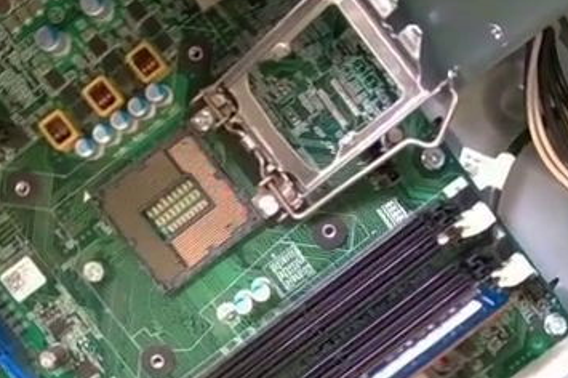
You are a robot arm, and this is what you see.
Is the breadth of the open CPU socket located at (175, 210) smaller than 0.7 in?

nope

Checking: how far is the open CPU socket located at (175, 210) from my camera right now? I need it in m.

approximately 0.217 m

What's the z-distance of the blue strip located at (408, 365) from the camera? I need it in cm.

approximately 19.0 cm

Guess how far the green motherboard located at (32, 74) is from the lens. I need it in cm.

approximately 21.4 cm

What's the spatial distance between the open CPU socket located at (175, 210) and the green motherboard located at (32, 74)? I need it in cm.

approximately 6.7 cm

